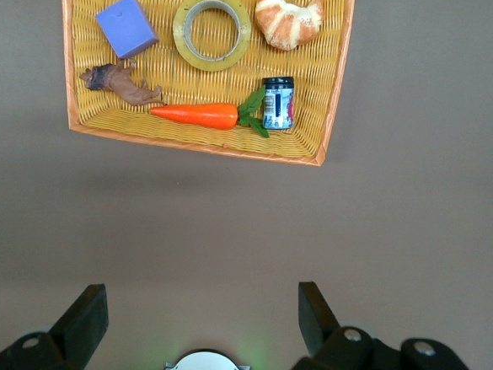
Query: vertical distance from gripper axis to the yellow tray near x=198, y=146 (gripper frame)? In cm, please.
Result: 5.5 cm up
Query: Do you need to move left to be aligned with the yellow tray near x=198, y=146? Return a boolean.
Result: True
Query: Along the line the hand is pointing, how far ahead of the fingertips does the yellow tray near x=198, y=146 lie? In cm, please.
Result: 34.6 cm
